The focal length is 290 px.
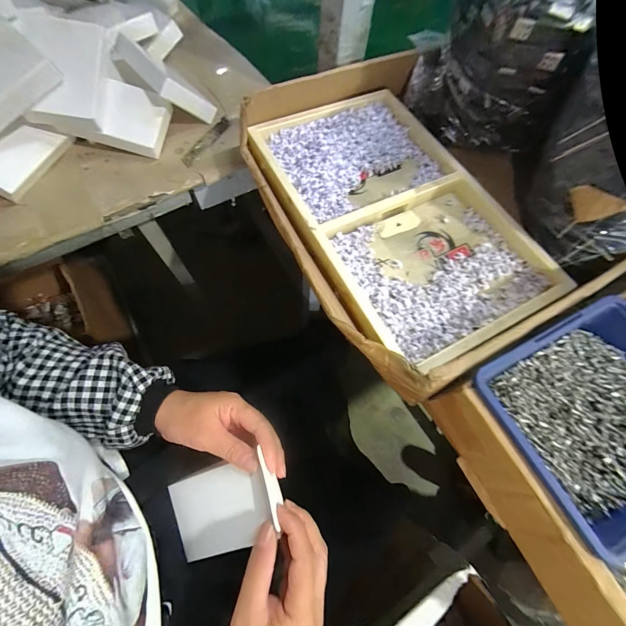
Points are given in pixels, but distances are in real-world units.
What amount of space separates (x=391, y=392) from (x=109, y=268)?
1.220 m

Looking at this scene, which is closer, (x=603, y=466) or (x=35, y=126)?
(x=603, y=466)

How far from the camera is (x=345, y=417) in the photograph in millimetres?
675

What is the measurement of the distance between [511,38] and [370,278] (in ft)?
0.788

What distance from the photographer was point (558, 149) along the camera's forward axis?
26.3 centimetres

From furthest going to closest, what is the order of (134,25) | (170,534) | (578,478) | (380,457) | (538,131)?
1. (380,457)
2. (134,25)
3. (538,131)
4. (170,534)
5. (578,478)

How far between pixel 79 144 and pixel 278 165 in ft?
0.842

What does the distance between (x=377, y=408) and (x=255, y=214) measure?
35.65 inches

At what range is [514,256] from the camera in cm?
29.8

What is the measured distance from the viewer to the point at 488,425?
0.194 meters

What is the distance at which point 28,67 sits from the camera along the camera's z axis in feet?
0.939

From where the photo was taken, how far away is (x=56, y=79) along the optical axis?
29.2 cm

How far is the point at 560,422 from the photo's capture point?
213 millimetres

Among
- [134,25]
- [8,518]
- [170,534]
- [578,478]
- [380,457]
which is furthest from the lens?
[380,457]

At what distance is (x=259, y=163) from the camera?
1.080ft

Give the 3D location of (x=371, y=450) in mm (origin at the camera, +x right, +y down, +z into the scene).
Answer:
(185, 437, 927)

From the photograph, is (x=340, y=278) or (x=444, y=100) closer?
(x=340, y=278)

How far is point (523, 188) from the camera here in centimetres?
33.1

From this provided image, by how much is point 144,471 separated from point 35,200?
1.035 feet

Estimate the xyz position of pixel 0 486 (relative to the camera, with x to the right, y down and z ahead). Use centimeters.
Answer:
(-15.7, 8.7, 14.6)

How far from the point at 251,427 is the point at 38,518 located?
0.148m

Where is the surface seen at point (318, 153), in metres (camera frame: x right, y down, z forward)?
(0.006, -0.175, 0.320)
